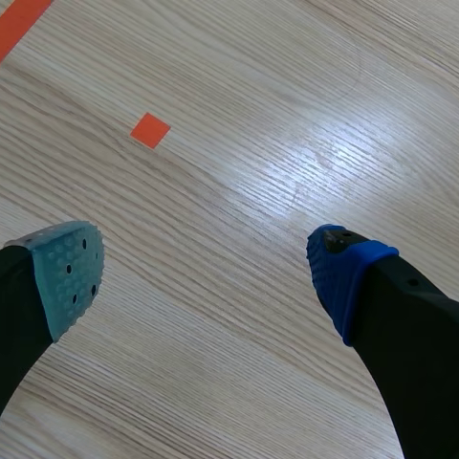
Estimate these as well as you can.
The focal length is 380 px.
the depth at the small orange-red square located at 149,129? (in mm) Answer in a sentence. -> The distance from the camera to the small orange-red square located at 149,129 is 256mm.
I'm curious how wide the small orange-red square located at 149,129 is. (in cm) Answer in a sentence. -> Side to side, the width of the small orange-red square located at 149,129 is about 2.1cm.
